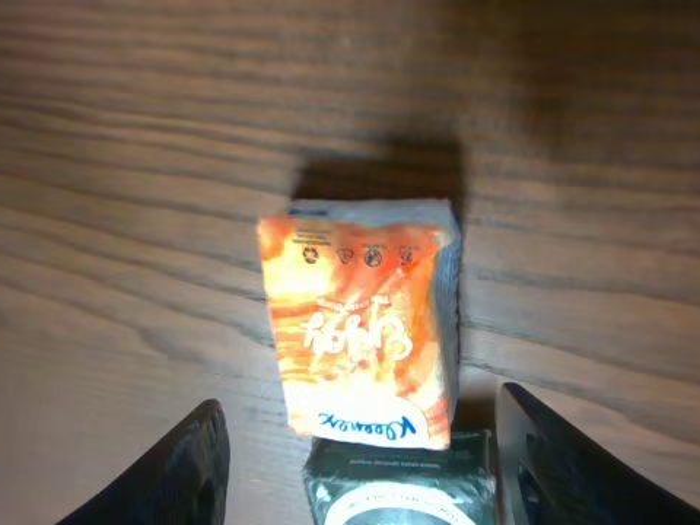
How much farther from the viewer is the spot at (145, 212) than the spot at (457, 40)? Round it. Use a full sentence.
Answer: Taking the spot at (457, 40) as the reference, the spot at (145, 212) is farther away by 4 centimeters.
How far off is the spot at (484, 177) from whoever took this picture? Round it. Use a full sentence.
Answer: The depth at the spot at (484, 177) is 14 centimeters.
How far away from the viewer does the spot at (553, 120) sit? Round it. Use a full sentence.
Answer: In camera coordinates, the spot at (553, 120) has a depth of 13 centimeters.
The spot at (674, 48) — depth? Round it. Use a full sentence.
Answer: The distance between the lens and the spot at (674, 48) is 12 centimeters.
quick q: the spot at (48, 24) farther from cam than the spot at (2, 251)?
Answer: no
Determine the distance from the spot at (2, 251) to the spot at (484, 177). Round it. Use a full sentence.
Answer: Measured point to point, the spot at (2, 251) and the spot at (484, 177) are 19 centimeters apart.
